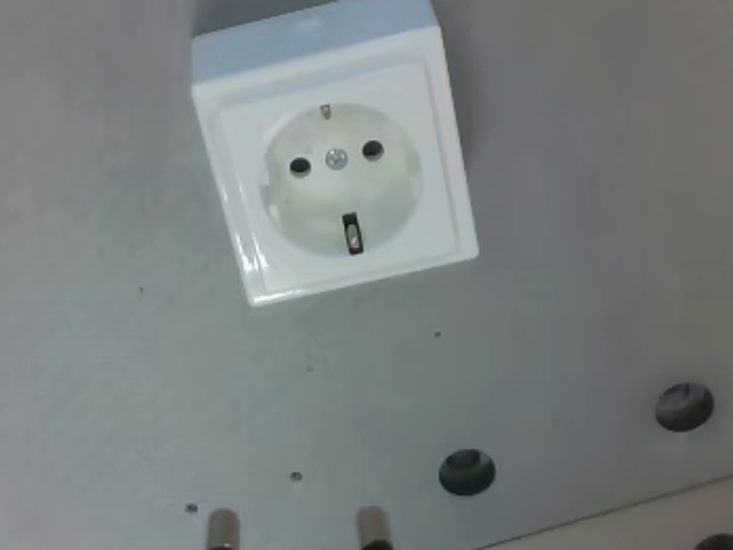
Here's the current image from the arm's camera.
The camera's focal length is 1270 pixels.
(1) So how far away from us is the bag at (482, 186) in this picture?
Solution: bag not visible
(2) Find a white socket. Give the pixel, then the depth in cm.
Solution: (332, 150), 32.5 centimetres
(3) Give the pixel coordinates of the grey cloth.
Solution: not visible
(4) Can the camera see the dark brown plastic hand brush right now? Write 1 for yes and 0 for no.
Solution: 0
